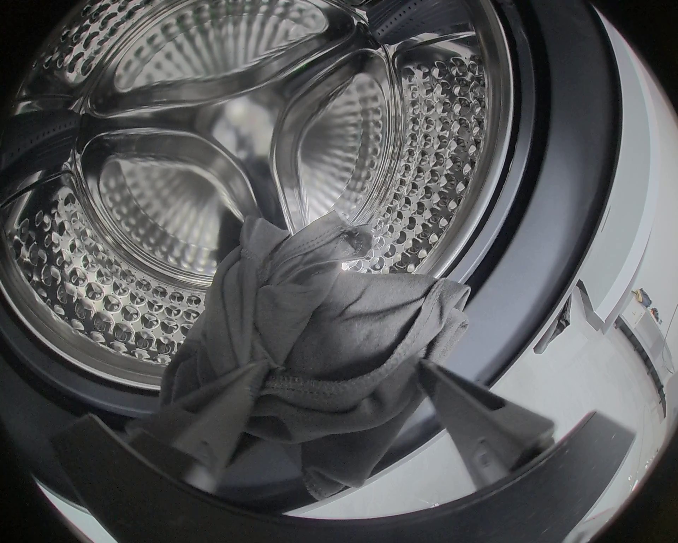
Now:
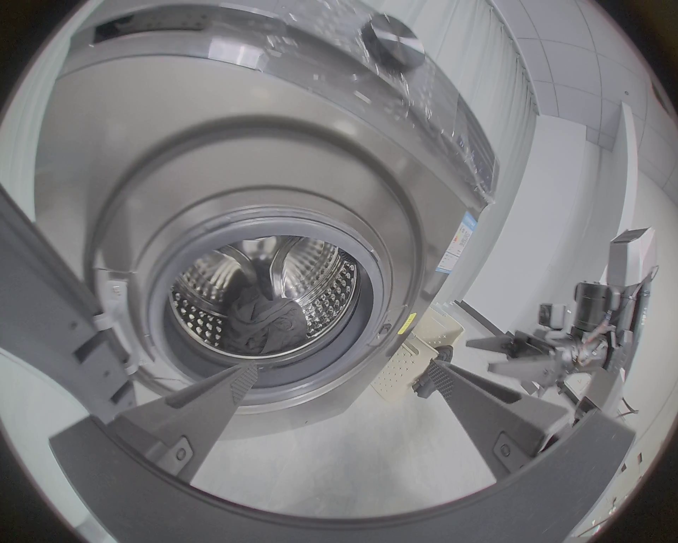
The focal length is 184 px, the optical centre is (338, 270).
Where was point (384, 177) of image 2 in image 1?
out of view
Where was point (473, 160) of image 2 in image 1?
out of view
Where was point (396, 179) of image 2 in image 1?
out of view
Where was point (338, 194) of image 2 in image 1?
out of view
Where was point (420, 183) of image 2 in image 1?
out of view
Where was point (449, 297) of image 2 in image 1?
hidden
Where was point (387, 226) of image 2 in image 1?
out of view
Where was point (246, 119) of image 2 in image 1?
out of view
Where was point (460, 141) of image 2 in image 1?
out of view
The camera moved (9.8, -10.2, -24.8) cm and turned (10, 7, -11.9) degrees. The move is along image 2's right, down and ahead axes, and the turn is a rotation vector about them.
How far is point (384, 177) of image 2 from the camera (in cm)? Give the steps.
Match in image 1: out of view, so can't triangulate
Depth: about 16.5 cm
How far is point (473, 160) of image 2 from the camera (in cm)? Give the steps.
Match in image 1: out of view, so can't triangulate
Depth: about 18.9 cm
